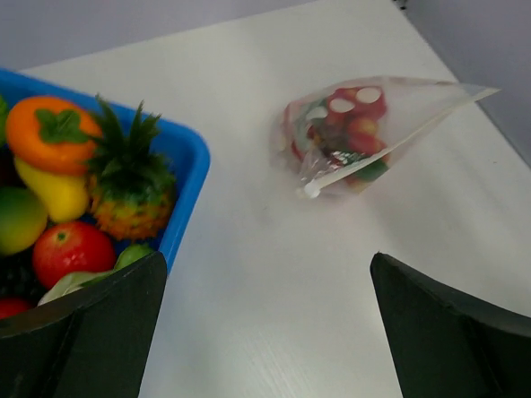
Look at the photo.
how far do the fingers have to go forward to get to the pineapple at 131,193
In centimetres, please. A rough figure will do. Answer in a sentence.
The axial distance from the jaws to the pineapple at 131,193 is 17 cm.
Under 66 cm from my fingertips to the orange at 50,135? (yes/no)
Yes.
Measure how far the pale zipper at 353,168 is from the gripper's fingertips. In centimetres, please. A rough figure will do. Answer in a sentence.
Right now, the pale zipper at 353,168 is 27 cm from the gripper tips.
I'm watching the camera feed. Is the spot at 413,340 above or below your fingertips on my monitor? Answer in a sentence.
In the image, the spot at 413,340 is below the fingertips.
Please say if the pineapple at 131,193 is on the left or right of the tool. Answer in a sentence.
In this image, the pineapple at 131,193 sits on the gripper's left.
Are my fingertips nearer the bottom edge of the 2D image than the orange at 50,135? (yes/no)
Yes.
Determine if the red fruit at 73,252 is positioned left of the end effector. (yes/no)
Yes.
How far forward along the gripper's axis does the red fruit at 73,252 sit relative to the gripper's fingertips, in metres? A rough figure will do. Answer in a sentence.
Along the gripper's pointing direction, the red fruit at 73,252 lies ahead of the fingertips by 0.12 m.
